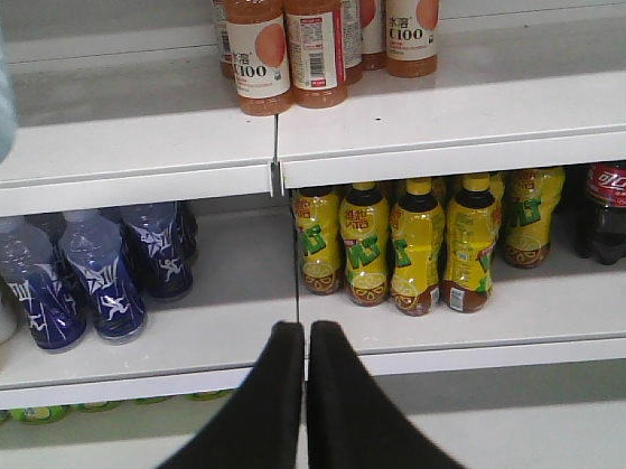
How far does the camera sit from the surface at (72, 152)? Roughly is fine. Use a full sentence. The depth of the surface at (72, 152) is 0.59 meters.
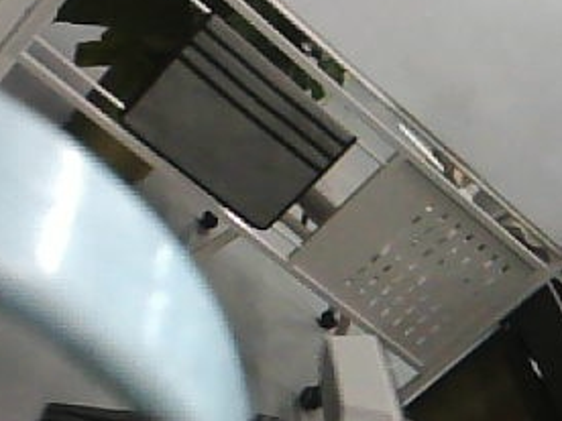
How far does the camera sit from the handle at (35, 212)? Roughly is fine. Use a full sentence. The depth of the handle at (35, 212) is 0.07 meters.
